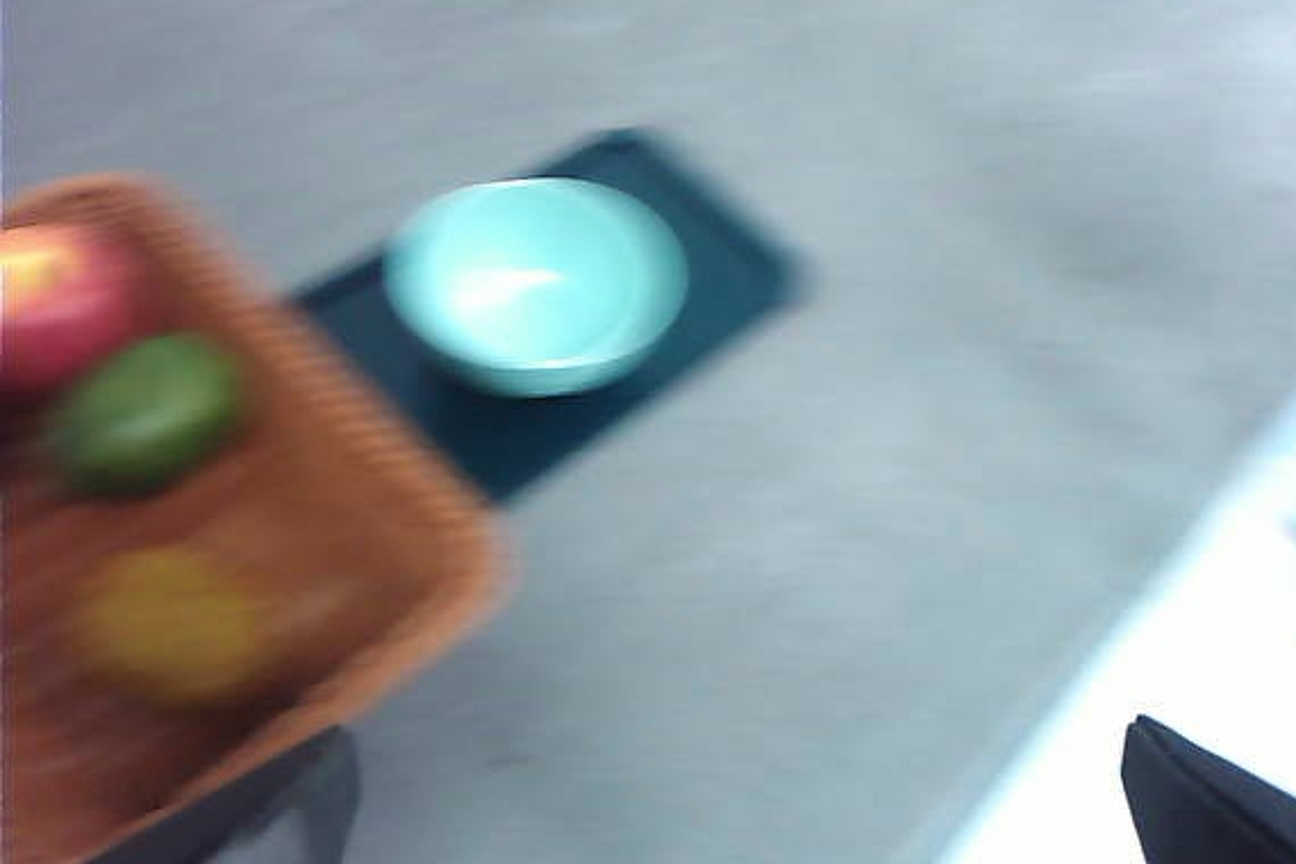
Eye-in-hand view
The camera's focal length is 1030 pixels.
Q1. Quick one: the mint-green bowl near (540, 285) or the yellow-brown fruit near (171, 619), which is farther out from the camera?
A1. The mint-green bowl

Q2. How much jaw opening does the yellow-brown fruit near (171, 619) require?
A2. 6.6 centimeters

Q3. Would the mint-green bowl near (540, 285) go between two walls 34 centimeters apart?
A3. Yes

